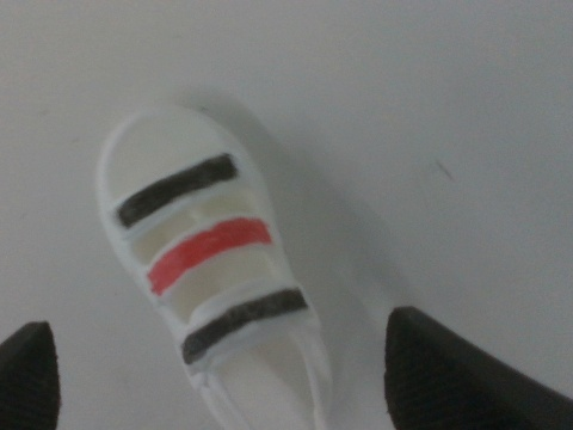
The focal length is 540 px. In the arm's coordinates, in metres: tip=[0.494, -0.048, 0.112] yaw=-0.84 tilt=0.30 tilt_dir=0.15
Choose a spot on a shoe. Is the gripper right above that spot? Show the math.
Shoe: pixel (210, 275)
Going straight down, the gripper lands at: (198, 301)
Offset right in the picture ≈ 0.005 m
Offset up in the picture ≈ 0.007 m
Picture right, in the arm's axes = (cos(yaw), sin(yaw)) = (cos(-0.84), sin(-0.84)) = (0.667, -0.745)
Picture up, in the arm's axes = (-sin(yaw), cos(yaw)) = (0.745, 0.667)
Move = offset right × picture right + offset up × picture up = 0.005 × (0.667, -0.745) + 0.007 × (0.745, 0.667) = (0.009, 0.001) m
New position = tip + move = (0.494, -0.048) + (0.009, 0.001) = (0.503, -0.047) m
Length of the move = √(0.009² + 0.001²) = 0.009 m
Lined up (within 0.02 m)? 0.009 < 0.02, so yes
